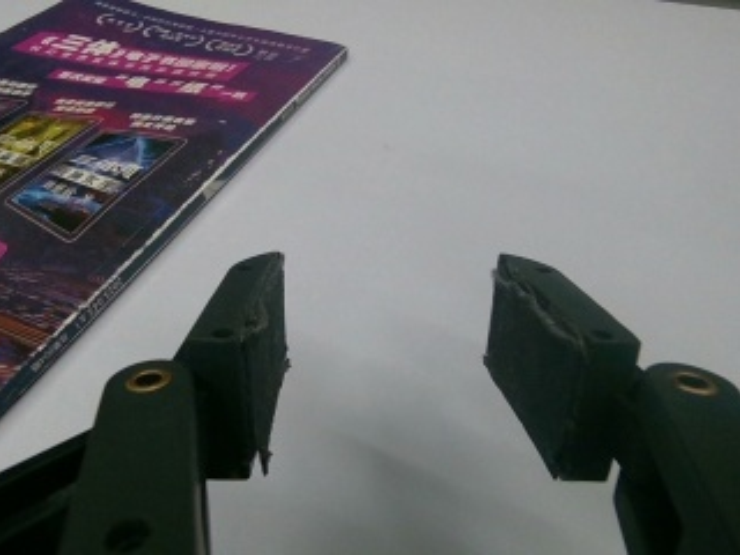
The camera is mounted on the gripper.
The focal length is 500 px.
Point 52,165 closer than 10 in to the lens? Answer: yes
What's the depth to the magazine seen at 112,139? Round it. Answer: 8 in
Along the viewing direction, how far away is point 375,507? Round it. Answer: 5 in
